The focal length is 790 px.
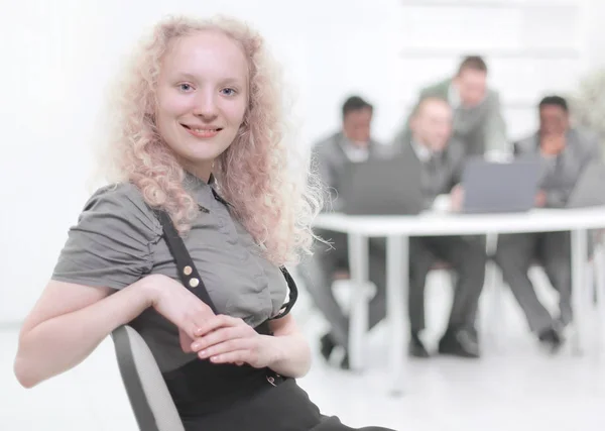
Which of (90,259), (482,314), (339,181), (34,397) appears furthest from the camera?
(482,314)

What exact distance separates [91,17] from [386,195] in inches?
85.5

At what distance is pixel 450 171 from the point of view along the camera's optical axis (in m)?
4.09

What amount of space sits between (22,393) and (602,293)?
263 centimetres

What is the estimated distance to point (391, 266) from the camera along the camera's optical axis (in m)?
3.07

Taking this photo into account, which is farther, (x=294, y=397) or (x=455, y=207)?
(x=455, y=207)

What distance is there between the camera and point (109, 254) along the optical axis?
91 cm

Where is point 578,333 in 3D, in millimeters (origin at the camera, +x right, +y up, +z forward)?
(1270, -543, 3643)

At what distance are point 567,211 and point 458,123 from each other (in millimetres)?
1044

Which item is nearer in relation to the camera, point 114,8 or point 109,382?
point 109,382

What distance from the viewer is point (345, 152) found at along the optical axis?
392 centimetres

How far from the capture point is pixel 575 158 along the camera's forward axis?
413 centimetres

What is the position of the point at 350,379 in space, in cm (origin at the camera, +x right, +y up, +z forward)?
(20, -68, 329)

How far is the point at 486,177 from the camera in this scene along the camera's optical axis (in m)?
3.32

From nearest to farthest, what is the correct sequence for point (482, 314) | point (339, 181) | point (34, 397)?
1. point (34, 397)
2. point (339, 181)
3. point (482, 314)

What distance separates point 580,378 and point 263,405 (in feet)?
8.68

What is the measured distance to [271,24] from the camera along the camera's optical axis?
486 centimetres

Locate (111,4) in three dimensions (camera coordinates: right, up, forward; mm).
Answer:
(-1067, 1177, 4418)

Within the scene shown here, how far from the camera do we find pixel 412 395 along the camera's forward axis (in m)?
3.08

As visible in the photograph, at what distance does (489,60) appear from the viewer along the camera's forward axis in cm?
566

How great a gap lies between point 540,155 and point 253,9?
1904 mm

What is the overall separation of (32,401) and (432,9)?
12.5 ft

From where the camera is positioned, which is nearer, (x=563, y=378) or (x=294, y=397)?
(x=294, y=397)
